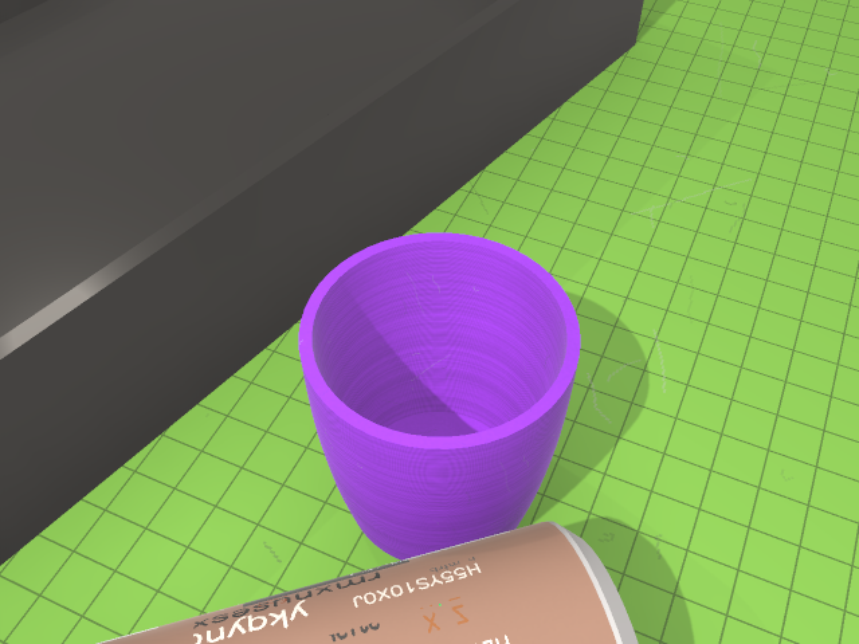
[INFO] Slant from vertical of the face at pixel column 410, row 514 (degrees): 5
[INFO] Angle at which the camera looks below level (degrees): 49
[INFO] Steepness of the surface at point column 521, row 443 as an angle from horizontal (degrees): 89
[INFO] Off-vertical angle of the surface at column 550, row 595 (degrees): 84
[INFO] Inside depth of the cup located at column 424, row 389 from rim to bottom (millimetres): 60
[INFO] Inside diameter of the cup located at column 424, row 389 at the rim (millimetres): 54
